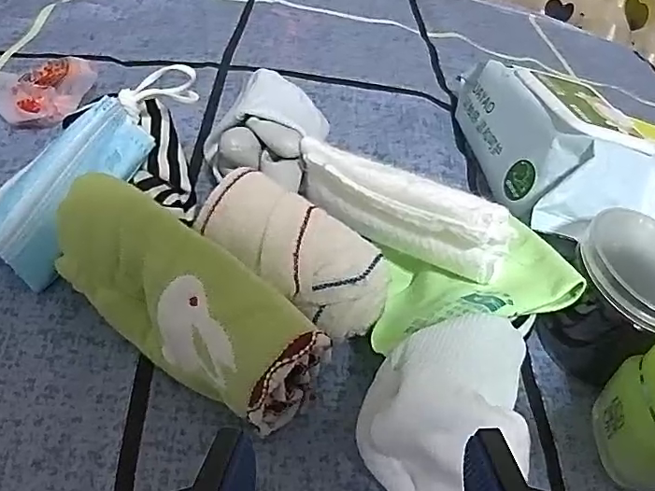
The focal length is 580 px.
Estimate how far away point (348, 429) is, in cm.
21.2
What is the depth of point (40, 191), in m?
0.21
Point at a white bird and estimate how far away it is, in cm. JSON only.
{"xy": [194, 343], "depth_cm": 17.8}
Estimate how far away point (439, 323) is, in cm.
19.7
